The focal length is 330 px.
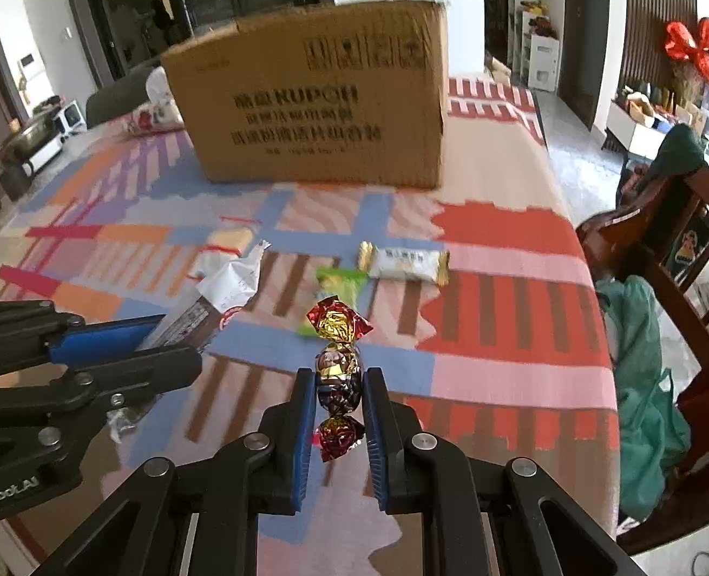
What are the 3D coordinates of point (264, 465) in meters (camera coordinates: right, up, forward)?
(-0.021, -0.043, 0.070)

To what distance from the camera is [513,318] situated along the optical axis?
17.8 centimetres

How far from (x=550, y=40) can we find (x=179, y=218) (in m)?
3.566

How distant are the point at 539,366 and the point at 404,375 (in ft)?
0.246

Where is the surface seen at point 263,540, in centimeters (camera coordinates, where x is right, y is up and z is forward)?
(-4.0, -11.5, 11.5)

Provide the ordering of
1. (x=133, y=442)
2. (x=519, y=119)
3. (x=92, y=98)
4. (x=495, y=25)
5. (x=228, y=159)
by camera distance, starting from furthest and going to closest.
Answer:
1. (x=495, y=25)
2. (x=92, y=98)
3. (x=519, y=119)
4. (x=228, y=159)
5. (x=133, y=442)

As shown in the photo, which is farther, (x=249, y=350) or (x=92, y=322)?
(x=92, y=322)

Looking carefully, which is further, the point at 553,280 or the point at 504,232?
the point at 504,232

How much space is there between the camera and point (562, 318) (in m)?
0.173

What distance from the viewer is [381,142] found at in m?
0.236

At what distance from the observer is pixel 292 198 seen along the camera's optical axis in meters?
0.274

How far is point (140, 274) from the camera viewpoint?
0.236 meters

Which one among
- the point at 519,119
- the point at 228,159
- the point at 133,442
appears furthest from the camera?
the point at 519,119

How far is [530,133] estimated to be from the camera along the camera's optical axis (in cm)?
35.4

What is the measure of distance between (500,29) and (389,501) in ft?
15.480

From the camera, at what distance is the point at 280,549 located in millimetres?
113

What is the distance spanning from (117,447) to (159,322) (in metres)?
0.101

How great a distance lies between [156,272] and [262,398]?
15.1 cm

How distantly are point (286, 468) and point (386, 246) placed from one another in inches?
6.91

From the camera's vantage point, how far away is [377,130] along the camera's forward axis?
0.751 ft

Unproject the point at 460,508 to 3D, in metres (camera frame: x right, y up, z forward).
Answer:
(0.022, -0.044, 0.053)

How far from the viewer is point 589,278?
19.0 cm

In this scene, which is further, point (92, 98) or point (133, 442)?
point (92, 98)
